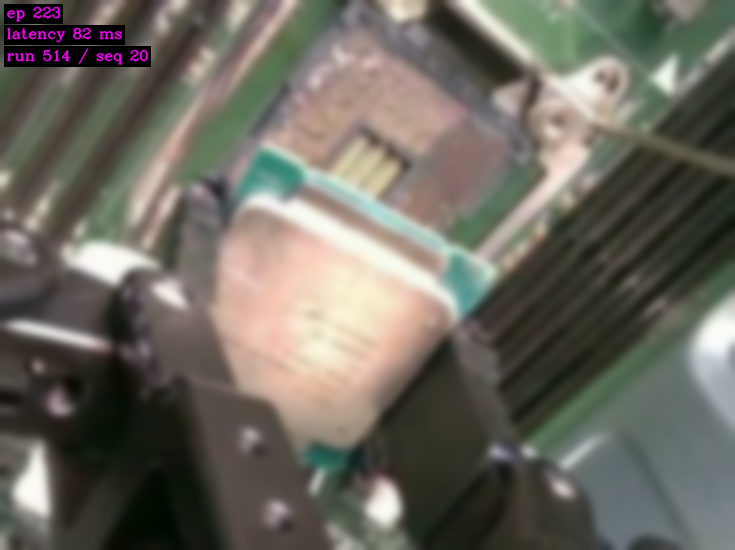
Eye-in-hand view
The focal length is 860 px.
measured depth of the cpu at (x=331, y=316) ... 14.2 centimeters
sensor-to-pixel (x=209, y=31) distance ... 17.1 centimeters
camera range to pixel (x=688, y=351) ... 22.0 centimeters
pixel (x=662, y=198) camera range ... 20.1 centimeters
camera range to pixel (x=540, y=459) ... 12.7 centimeters
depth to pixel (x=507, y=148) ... 19.1 centimeters
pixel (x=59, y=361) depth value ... 10.4 centimeters
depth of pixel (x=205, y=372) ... 9.9 centimeters
